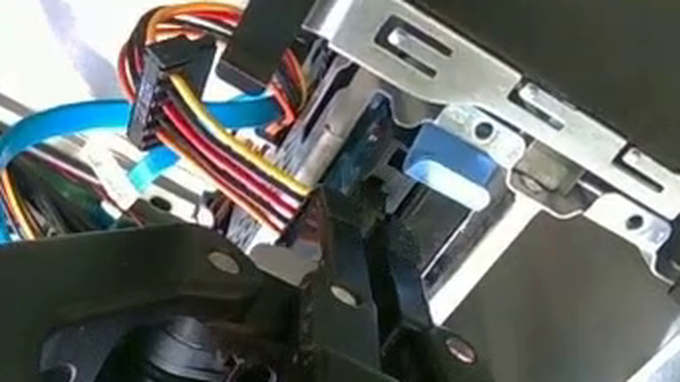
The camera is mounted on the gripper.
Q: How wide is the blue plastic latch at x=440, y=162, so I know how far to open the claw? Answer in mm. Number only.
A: 10
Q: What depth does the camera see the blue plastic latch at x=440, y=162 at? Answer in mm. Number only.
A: 144
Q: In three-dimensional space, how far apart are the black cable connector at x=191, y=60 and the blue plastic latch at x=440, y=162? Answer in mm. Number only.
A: 52
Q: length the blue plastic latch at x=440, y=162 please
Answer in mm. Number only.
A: 15
